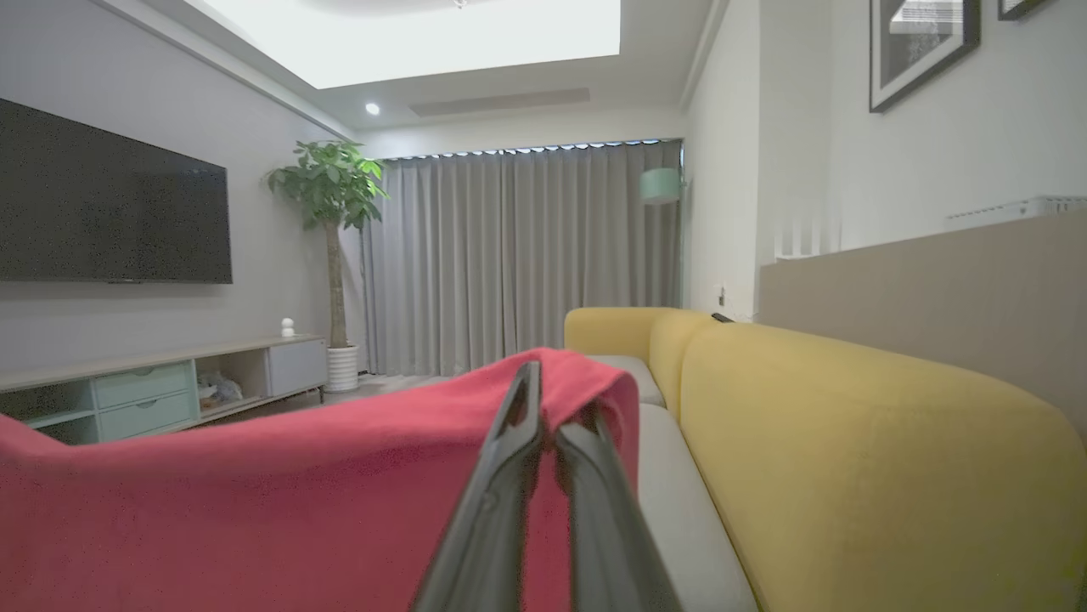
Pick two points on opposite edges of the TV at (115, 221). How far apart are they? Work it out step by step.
Physical size ≈ 71.5 cm
Opposite edges: (115, 282), (116, 133)
Size in pixels = sqrt((116 - 115)^2 + (282 - 133)^2) = 149 px
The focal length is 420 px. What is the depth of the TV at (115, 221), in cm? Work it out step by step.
Depth = focal length * physical size / size in pixels = 420 * 71.5 / 149 = 201.5 cm
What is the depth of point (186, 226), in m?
2.248
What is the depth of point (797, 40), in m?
1.559
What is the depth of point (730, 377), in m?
0.943
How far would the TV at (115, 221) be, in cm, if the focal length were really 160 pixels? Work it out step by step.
Depth = focal length * physical size / size in pixels = 160 * 71.5 / 149 = 76.8 cm
